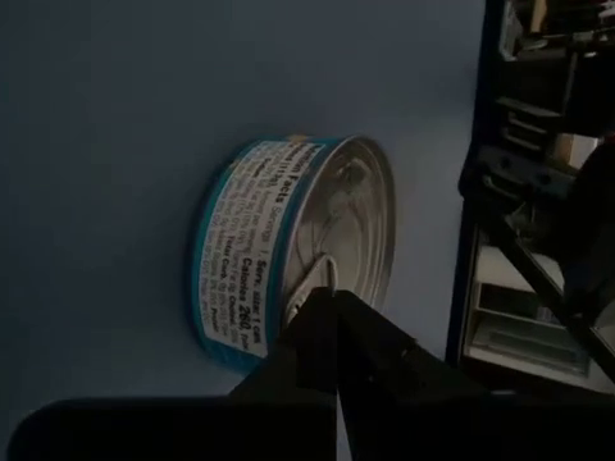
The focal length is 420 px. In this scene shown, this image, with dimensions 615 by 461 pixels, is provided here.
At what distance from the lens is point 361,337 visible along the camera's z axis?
75mm

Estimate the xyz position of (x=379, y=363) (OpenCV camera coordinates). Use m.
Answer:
(0.012, 0.021, 0.066)

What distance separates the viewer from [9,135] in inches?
3.04

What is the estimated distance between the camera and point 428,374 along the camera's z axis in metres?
0.062

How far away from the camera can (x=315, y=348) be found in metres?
0.070

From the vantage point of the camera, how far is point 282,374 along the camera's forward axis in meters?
0.061

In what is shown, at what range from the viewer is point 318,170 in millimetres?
120

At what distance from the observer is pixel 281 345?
0.234 feet

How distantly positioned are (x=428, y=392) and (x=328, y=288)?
0.152ft

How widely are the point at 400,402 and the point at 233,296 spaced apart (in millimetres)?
71

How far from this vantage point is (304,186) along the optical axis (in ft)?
0.388

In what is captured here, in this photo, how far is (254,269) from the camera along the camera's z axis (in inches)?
4.56

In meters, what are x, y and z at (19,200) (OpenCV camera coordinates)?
(-0.057, -0.006, 0.081)

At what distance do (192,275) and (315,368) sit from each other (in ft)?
0.222

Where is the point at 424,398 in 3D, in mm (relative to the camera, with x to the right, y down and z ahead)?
(15, 22, 54)
